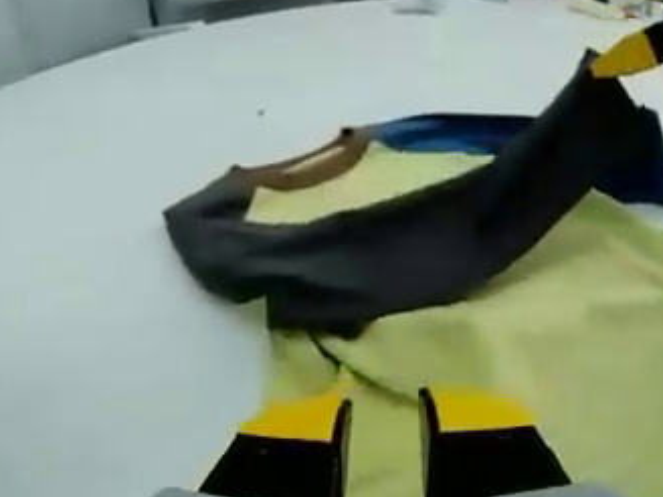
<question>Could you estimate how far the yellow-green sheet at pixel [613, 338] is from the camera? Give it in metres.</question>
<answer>0.215 m, roughly.</answer>
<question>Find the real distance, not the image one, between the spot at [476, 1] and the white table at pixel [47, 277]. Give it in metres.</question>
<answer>Straight line: 1.356 m.</answer>
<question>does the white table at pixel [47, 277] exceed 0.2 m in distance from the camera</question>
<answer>yes</answer>
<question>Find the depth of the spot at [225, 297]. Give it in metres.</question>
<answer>Roughly 0.270 m from the viewpoint.</answer>
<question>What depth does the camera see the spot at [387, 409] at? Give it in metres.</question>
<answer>About 0.200 m.</answer>
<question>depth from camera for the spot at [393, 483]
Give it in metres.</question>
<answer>I'd say 0.173 m.</answer>
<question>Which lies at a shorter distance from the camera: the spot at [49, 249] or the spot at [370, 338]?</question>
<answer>I'd say the spot at [370, 338].</answer>
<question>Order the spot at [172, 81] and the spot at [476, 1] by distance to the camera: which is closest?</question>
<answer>The spot at [172, 81] is in front.</answer>
